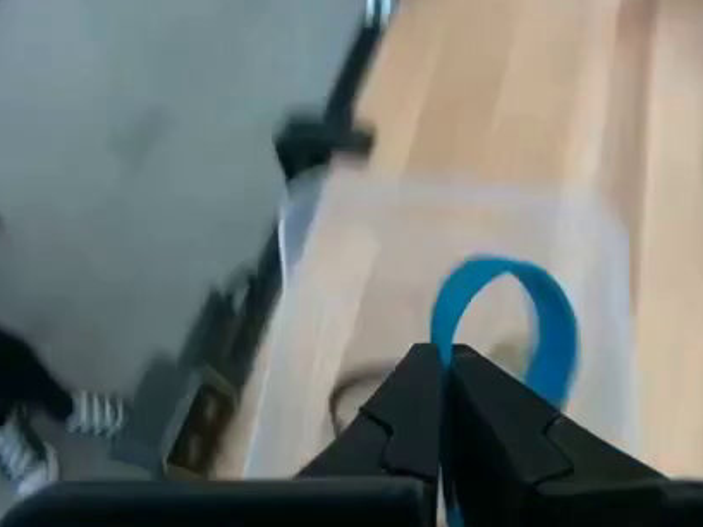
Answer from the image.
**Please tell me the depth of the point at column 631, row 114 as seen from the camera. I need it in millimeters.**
Roughly 340 millimeters.

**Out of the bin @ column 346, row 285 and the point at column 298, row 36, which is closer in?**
The bin @ column 346, row 285.

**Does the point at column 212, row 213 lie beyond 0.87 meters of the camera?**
Yes.

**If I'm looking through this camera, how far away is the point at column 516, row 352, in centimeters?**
Roughly 27.5 centimeters.

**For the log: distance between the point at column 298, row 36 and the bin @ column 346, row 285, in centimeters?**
Roughly 137.5 centimeters.

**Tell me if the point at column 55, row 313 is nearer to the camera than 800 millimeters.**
No.

